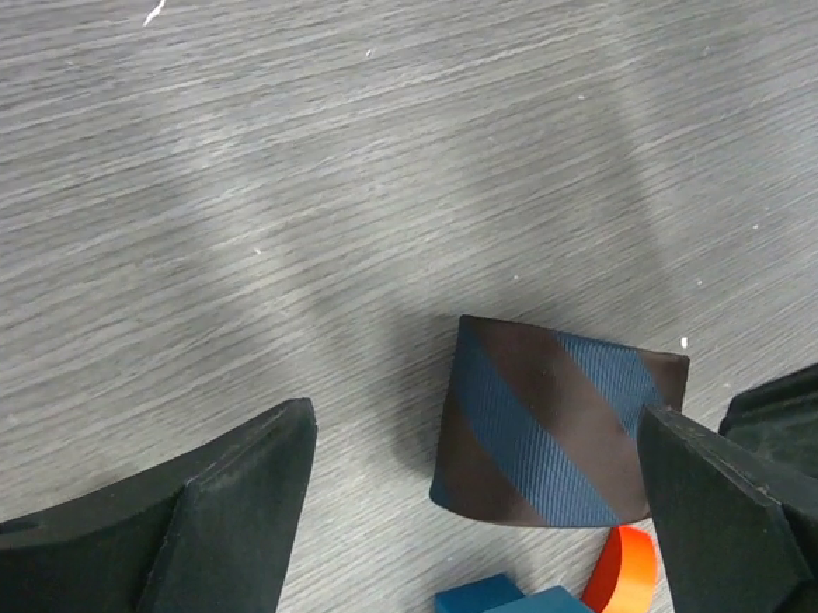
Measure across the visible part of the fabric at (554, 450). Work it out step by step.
Real span ≈ 6.1 cm
Edge pixels: (540, 525), (576, 335)
Span in pixels = √((576 − 540)² + (525 − 335)²) = 193 px
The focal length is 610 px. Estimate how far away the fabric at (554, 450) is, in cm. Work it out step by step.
Distance from the camera = focal length × real span / span in pixels = 610 × 6.1 / 193 = 19.3 cm
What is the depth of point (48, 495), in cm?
18.0
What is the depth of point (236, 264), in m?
0.196
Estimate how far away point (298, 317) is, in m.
0.206
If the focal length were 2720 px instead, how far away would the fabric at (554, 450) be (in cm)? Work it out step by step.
Distance from the camera = focal length × real span / span in pixels = 2720 × 6.1 / 193 = 86.0 cm
